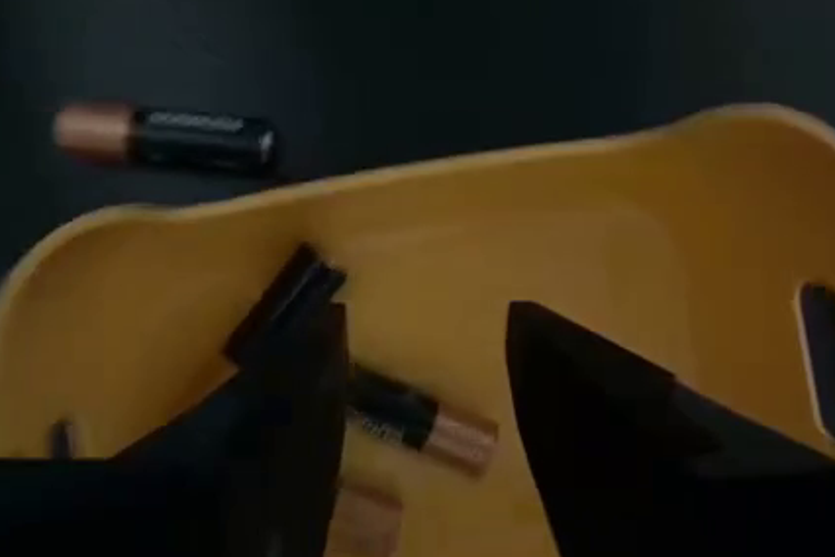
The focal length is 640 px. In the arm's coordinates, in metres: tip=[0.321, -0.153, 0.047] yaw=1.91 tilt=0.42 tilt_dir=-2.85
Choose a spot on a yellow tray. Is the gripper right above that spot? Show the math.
Yellow tray: pixel (667, 234)
Spot straight below the gripper: (401, 304)
Error right in the picture ≈ 0.062 m
Error up in the picture ≈ 0.017 m
Picture right, in the arm's axes = (cos(yaw), sin(yaw)) = (cos(1.91), sin(1.91)) = (-0.333, 0.943)
Picture up, in the arm's axes = (-sin(yaw), cos(yaw)) = (-0.943, -0.333)
Move = error right × picture right + error up × picture up = 0.062 × (-0.333, 0.943) + 0.017 × (-0.943, -0.333) = (-0.037, 0.053) m
Target = tip + move = (0.321, -0.153) + (-0.037, 0.053) = (0.284, -0.100) m
Length of the move = √((-0.037)² + 0.053²) = 0.065 m
Lined up (within 0.02 m)? 0.065 ≥ 0.02, so no
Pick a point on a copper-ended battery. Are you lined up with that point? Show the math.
Copper-ended battery: pixel (414, 424)
Spot straight below the gripper: (401, 304)
Error right in the picture ≈ 0.002 m
Error up in the picture ≈ -0.027 m
Picture right, in the arm's axes = (cos(yaw), sin(yaw)) = (cos(1.91), sin(1.91)) = (-0.333, 0.943)
Picture up, in the arm's axes = (-sin(yaw), cos(yaw)) = (-0.943, -0.333)
Move = error right × picture right + error up × picture up = 0.002 × (-0.333, 0.943) + (-0.027) × (-0.943, -0.333) = (0.025, 0.011) m
Target = tip + move = (0.321, -0.153) + (0.025, 0.011) = (0.346, -0.142) m
Length of the move = √(0.025² + 0.011²) = 0.027 m
Lined up (within 0.02 m)? 0.027 ≥ 0.02, so no
